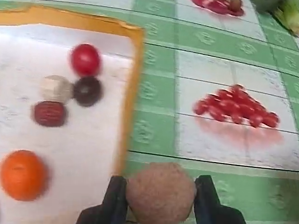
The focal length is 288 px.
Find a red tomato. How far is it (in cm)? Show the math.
Pixel: (85, 60)
Edge pixels: (69, 60), (101, 60)
Apparent size = 101 - 69 = 32 px
True size ~ 3.0 cm
Depth = focal length * true size / apparent size = 288 * 3.0 / 32 = 27.0 cm
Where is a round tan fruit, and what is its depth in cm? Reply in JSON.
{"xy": [160, 196], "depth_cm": 10.7}
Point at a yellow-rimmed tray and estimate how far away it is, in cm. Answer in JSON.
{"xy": [134, 67], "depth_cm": 24.5}
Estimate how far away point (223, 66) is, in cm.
32.4
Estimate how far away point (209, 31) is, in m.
0.36
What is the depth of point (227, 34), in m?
0.37
